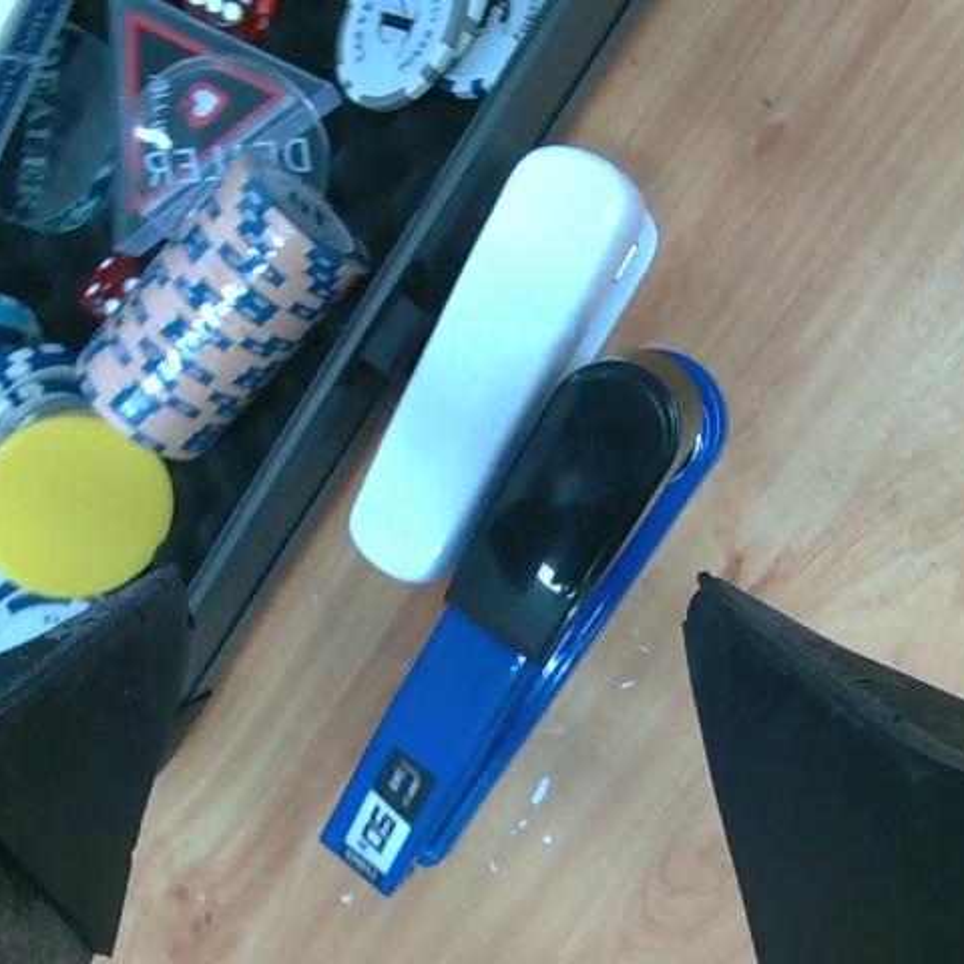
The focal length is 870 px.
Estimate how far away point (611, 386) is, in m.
0.164
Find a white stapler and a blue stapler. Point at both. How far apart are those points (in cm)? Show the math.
White stapler: at (505, 362), depth ≈ 18.5 cm
Blue stapler: at (545, 545), depth ≈ 17.3 cm
Difference across the image ≈ 3.9 cm
Depth difference = 18.5 − 17.3 = 1.2 cm
Straight-line distance = √(difference across the image² + depth difference²) = √(3.9² + 1.2²) = 4.1 cm
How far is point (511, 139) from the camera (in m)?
0.193
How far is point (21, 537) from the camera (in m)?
0.222
